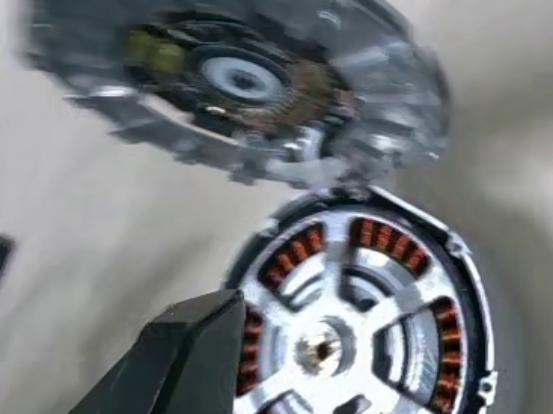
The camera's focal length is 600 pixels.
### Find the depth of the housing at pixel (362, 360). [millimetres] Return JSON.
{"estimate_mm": 157}

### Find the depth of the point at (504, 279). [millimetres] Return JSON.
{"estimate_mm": 158}

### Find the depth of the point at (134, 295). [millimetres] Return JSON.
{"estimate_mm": 261}

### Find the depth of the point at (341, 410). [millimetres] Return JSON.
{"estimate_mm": 157}

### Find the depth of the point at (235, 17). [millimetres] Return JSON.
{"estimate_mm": 116}

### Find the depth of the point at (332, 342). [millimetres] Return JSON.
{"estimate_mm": 164}

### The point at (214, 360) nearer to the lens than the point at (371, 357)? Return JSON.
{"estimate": true}

